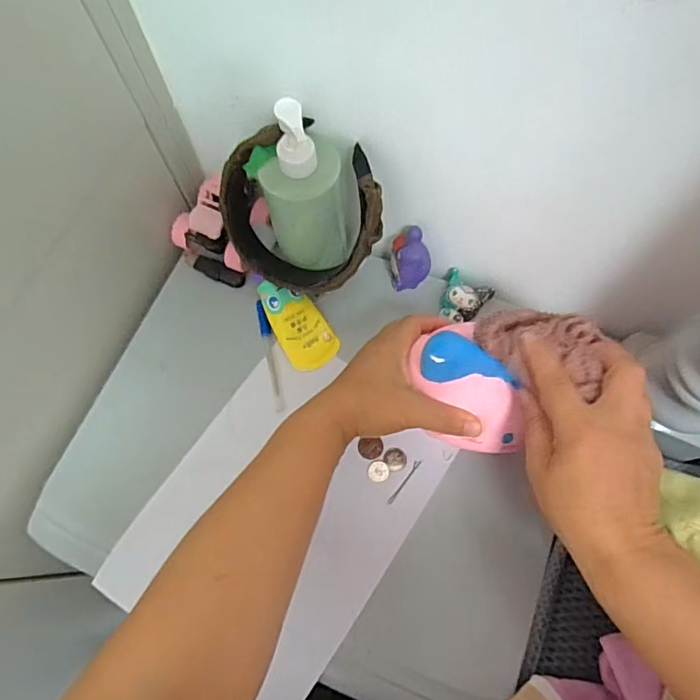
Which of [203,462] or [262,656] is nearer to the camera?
[262,656]

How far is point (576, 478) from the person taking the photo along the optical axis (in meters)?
0.31

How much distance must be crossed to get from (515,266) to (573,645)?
1.100 ft

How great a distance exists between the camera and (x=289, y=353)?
0.52m

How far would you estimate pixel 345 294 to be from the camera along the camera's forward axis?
543 mm

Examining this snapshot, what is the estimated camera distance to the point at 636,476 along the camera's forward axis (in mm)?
304

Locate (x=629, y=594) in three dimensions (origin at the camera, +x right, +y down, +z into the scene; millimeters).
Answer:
(157, 138, 289)

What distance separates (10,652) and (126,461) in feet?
0.85

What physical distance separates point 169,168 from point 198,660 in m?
0.42

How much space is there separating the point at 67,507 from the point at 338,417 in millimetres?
302

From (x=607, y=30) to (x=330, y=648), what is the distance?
0.54m

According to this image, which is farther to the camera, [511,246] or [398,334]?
[511,246]

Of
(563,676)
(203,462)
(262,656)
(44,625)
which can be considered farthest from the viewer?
(44,625)

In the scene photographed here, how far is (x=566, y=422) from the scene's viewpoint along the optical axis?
31.4cm

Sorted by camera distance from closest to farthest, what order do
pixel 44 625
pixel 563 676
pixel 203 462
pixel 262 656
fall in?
pixel 262 656 < pixel 563 676 < pixel 203 462 < pixel 44 625

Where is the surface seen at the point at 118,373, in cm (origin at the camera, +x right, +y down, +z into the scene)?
(-22.9, 2.3, 52.4)

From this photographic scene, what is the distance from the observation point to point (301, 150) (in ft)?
1.31

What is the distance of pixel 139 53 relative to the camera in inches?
16.21

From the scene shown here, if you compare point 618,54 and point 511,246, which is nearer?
point 618,54

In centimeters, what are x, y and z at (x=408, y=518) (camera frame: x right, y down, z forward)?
(5.3, 15.3, 47.2)

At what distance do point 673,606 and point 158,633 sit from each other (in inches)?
10.49

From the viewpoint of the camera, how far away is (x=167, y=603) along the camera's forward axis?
26.6cm

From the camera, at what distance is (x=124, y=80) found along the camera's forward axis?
0.41 meters
